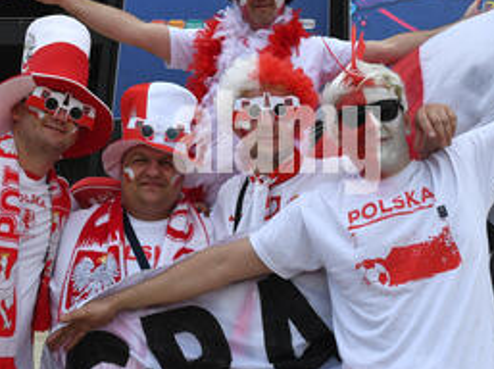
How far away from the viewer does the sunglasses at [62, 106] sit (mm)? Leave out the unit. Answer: 1579
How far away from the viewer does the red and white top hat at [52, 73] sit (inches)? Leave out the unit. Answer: 62.7
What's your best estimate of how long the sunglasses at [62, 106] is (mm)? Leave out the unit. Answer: 163
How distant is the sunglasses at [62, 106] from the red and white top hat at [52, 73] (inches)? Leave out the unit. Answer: 3.4
